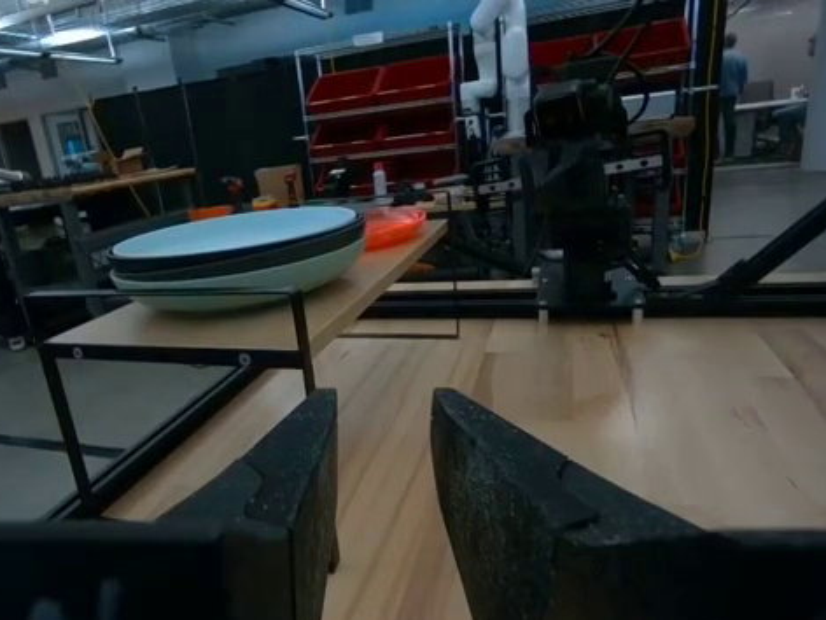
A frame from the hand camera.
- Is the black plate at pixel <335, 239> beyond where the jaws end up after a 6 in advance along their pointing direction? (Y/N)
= Y
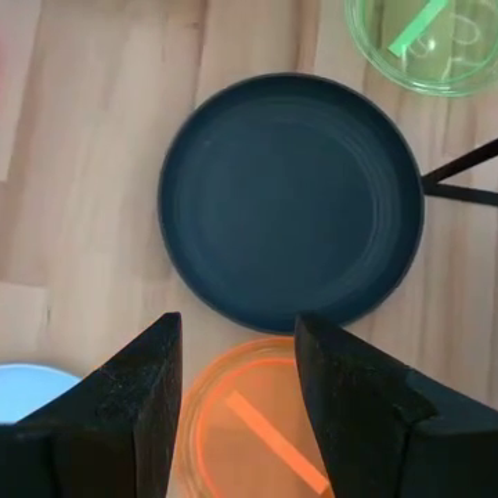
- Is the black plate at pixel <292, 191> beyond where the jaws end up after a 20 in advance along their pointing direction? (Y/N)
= N
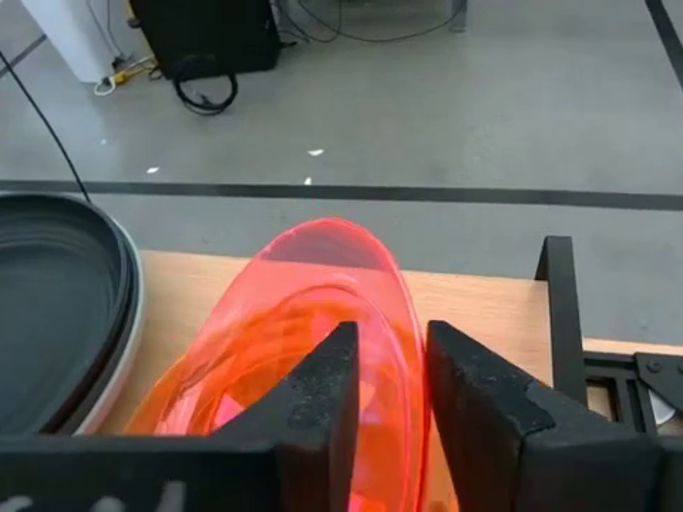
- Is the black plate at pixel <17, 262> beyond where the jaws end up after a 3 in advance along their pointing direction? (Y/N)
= Y
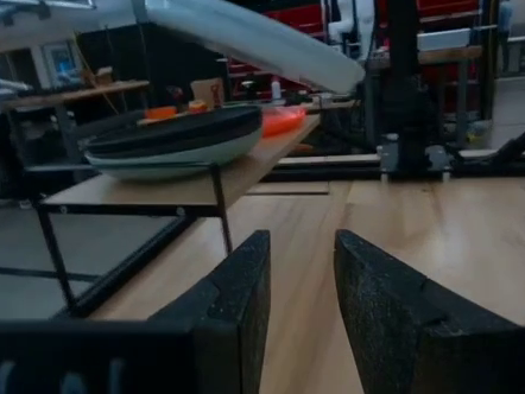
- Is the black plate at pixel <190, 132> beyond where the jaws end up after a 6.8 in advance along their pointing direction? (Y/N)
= Y
